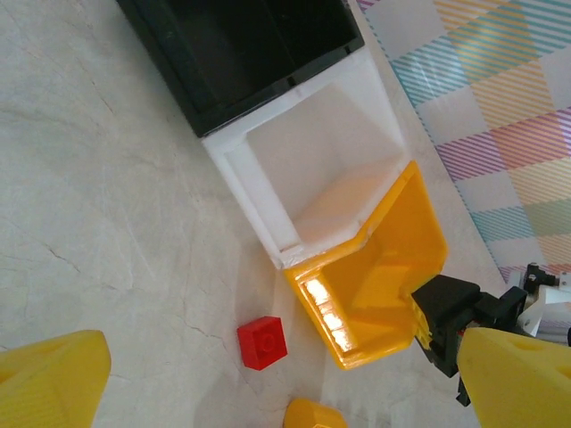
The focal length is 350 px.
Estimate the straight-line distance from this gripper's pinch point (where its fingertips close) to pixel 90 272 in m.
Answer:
0.17

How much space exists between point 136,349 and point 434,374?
0.43 m

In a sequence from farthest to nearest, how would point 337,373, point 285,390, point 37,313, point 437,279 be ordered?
point 337,373 → point 437,279 → point 285,390 → point 37,313

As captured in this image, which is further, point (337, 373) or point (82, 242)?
point (337, 373)

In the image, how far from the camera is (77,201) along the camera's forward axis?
8.55 inches

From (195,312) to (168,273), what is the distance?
1.46 inches

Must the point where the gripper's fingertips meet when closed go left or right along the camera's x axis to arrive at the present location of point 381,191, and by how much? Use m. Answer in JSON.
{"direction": "right", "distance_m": 0.089}

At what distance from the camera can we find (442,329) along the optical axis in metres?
0.29

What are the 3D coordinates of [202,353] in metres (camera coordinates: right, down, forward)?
(-0.058, 0.103, 0.261)

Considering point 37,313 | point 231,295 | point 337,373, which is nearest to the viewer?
point 37,313

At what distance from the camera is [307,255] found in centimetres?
27.6

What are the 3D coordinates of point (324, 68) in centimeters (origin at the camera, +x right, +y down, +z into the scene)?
(3.4, -11.4, 27.1)

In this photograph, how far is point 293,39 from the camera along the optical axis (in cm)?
34.5

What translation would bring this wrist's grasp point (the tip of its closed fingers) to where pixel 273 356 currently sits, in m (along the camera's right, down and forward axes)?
(-0.006, 0.077, 0.184)

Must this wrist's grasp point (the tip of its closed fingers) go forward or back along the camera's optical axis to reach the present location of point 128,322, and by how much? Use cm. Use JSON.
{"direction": "forward", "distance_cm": 13.6}

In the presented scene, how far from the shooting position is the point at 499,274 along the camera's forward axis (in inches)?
29.40

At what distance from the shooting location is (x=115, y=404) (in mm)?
217

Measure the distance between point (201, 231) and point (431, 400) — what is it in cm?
41.7

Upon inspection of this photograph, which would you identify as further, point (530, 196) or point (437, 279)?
point (530, 196)

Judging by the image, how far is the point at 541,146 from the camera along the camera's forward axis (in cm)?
54.9

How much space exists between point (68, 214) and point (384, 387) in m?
0.38

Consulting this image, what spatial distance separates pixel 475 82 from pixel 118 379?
0.58 metres

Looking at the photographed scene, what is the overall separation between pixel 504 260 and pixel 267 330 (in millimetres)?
689

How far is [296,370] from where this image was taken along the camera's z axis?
1.053 ft

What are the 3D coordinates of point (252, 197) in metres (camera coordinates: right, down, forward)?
(-0.021, -0.013, 0.256)

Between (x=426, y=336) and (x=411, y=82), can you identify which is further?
(x=411, y=82)

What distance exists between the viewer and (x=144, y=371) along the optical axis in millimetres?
231
